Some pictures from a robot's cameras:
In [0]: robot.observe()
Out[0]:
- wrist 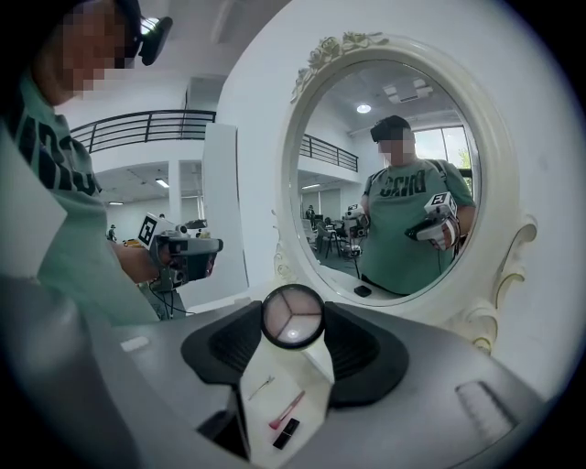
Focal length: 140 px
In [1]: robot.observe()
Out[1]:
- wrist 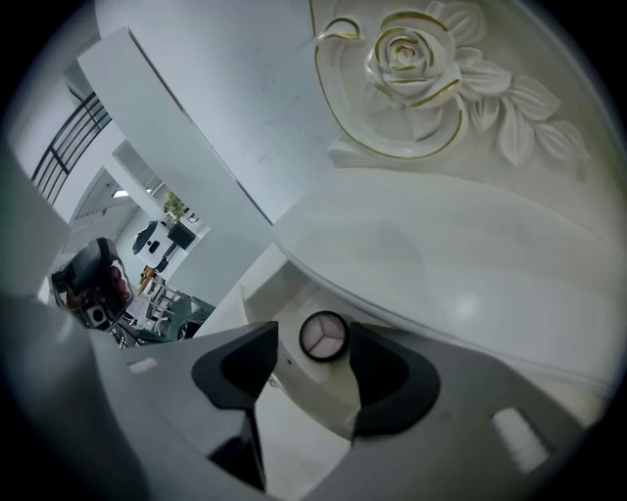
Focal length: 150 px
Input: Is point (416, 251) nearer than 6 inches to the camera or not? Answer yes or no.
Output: yes
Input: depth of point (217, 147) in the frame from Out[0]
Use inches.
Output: Maybe 35.4 inches.
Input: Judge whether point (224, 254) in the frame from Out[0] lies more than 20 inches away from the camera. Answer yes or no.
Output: yes
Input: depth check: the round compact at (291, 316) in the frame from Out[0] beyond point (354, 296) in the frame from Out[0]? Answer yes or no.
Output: no
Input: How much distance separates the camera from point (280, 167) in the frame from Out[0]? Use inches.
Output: Roughly 16.4 inches.
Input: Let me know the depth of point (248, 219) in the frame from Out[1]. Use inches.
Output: It's 28.9 inches away.
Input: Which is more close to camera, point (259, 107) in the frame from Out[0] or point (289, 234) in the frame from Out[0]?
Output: Point (289, 234) in the frame from Out[0] is closer to the camera.
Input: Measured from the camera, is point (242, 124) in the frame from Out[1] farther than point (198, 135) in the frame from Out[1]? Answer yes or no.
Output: no
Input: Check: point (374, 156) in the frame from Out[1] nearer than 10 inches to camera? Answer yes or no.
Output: yes
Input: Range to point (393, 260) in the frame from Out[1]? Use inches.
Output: Close to 3.3 inches.
